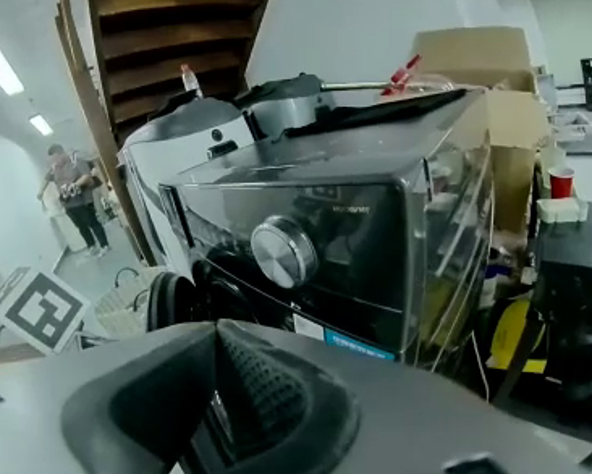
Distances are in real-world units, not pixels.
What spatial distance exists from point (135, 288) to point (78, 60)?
5.510ft

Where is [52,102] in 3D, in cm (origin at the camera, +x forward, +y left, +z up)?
(209.0, 352.0, 196.6)

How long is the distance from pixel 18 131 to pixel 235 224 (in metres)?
4.73

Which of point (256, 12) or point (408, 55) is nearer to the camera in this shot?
point (408, 55)

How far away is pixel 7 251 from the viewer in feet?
4.08

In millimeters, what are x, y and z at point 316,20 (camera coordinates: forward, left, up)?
(1260, -226, 1365)

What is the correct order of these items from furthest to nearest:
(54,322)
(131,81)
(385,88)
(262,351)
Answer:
1. (131,81)
2. (385,88)
3. (54,322)
4. (262,351)

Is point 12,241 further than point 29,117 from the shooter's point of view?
No

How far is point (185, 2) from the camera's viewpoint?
3.044ft

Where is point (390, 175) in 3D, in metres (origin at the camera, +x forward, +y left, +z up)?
(0.148, -0.058, 0.035)

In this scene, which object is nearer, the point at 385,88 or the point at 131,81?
the point at 385,88

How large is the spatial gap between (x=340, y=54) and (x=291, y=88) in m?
0.49

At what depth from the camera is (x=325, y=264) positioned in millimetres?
205

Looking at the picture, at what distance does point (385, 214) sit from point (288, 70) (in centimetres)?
188.4

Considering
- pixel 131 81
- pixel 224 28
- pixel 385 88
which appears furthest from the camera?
pixel 224 28

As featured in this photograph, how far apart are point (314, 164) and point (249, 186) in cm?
6.5

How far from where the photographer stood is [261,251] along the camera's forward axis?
0.752ft

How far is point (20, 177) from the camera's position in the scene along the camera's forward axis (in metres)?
1.91

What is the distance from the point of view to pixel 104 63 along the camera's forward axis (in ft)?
2.89

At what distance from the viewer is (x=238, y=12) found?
130.7cm

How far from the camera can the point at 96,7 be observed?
592 millimetres

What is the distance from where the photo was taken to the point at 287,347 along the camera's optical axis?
89 millimetres

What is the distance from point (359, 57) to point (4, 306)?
5.854 feet
